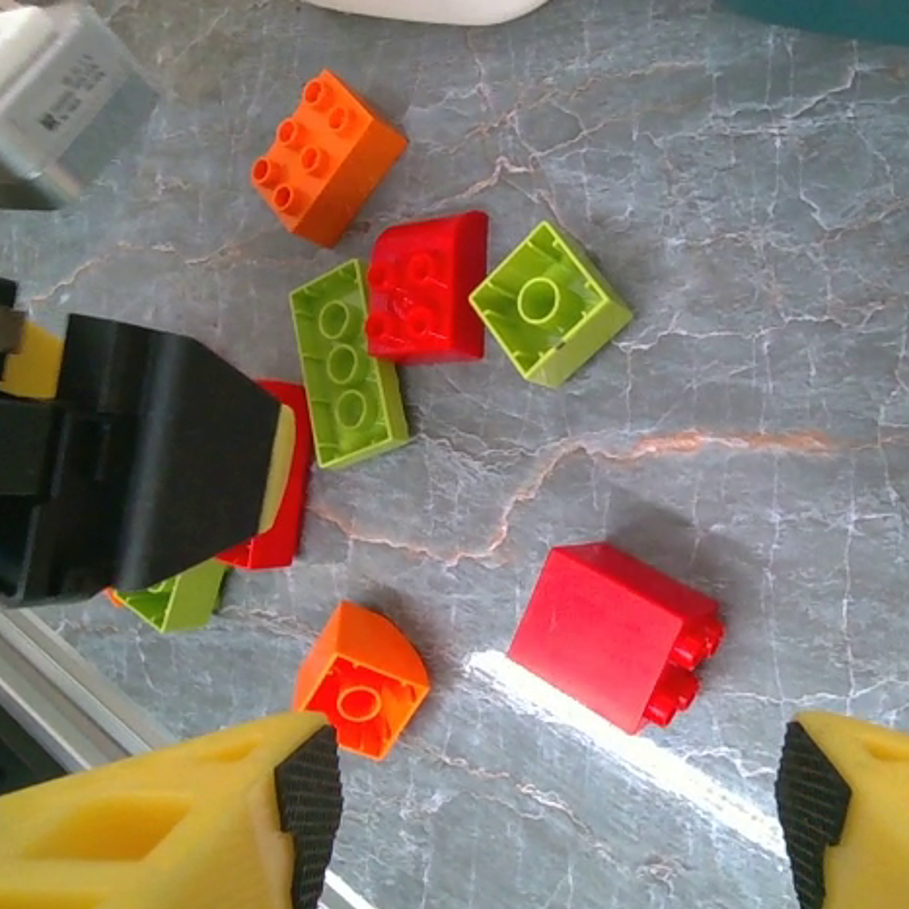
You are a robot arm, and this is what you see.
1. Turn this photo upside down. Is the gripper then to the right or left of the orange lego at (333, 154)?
Left
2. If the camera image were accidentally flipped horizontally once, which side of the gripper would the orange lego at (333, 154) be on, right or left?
Right
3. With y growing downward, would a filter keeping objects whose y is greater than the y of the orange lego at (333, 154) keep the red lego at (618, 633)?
Yes
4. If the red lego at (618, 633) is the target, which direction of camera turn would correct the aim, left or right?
Right
